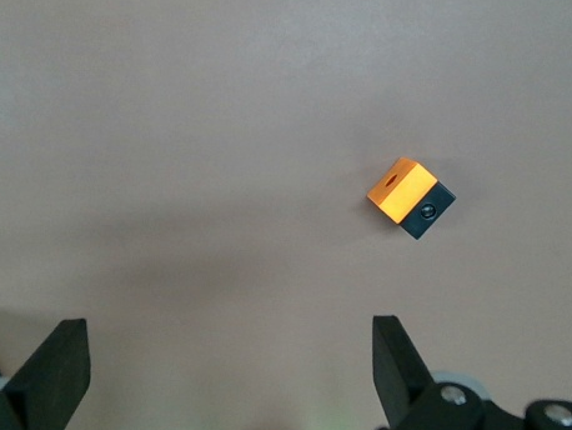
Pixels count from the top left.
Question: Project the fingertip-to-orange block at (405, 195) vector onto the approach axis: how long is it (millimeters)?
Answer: 406 mm.

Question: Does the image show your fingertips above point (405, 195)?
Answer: No.

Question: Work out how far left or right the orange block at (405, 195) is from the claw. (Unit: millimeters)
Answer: Right 184 mm.

